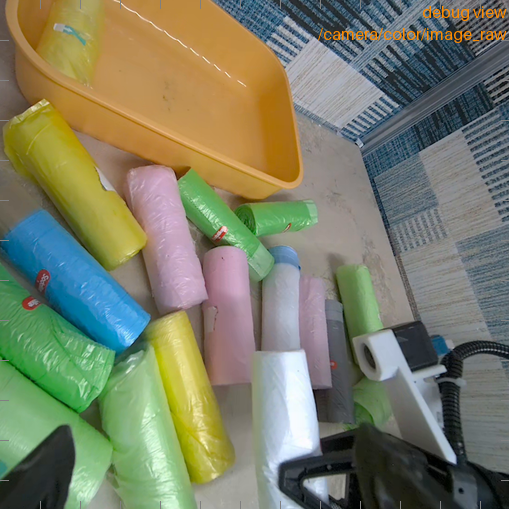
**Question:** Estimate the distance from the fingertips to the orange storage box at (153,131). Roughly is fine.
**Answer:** 0.26 metres

